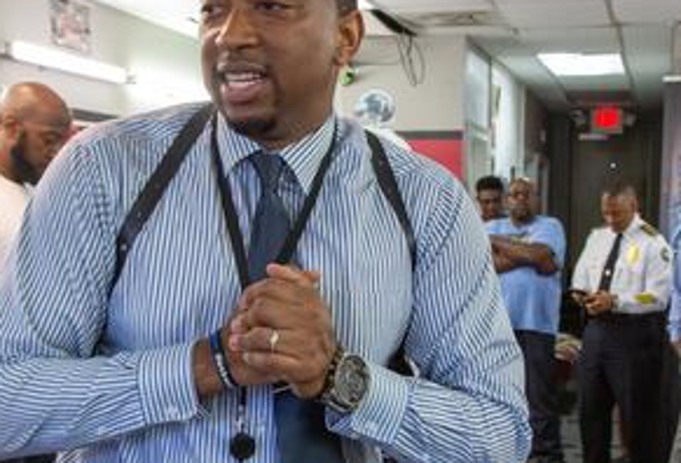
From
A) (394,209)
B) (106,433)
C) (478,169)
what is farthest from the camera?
(478,169)

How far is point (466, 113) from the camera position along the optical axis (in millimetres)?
8402

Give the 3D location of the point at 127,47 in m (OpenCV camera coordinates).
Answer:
(-1.43, -1.23, 6.93)

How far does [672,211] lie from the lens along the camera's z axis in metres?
5.98

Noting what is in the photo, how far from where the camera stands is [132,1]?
661 centimetres

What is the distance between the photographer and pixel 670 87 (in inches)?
237

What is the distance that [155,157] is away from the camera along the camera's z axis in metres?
1.25

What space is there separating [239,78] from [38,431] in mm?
468

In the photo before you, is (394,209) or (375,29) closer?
(394,209)

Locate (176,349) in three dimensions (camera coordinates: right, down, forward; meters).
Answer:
(-0.18, 0.13, 1.12)

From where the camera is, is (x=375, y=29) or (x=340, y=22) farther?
(x=375, y=29)

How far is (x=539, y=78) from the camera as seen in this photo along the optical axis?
38.0 feet

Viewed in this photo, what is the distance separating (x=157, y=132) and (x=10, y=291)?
0.89 ft

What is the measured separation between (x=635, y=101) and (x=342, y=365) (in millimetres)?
13909

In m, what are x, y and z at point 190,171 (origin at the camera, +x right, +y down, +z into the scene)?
(-0.18, -0.07, 1.24)

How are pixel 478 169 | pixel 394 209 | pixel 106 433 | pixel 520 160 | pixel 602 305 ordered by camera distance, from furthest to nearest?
pixel 520 160
pixel 478 169
pixel 602 305
pixel 394 209
pixel 106 433

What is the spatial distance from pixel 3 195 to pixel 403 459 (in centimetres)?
221

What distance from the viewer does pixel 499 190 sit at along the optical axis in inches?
261

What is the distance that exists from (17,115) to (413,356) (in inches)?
84.8

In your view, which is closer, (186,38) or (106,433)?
(106,433)

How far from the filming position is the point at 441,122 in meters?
8.30

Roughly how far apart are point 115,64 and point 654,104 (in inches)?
380

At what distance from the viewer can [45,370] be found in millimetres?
1110
